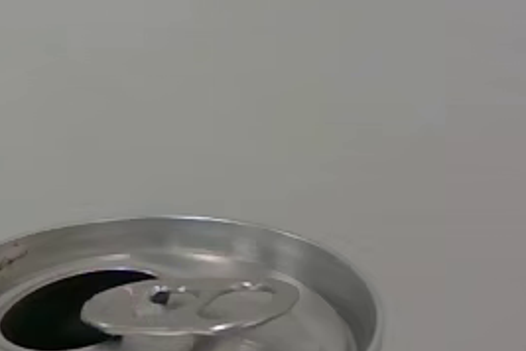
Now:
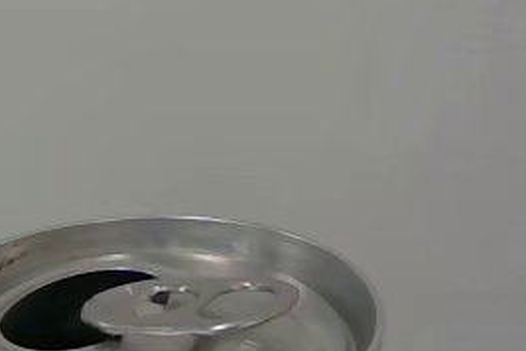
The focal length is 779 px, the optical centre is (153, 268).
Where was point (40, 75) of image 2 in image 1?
out of view
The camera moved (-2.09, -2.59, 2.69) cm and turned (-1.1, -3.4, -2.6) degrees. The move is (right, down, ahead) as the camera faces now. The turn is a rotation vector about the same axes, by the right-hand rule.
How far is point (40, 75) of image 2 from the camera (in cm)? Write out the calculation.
In image 1: out of view, so can't triangulate
Depth by eye ~ 23.0 cm
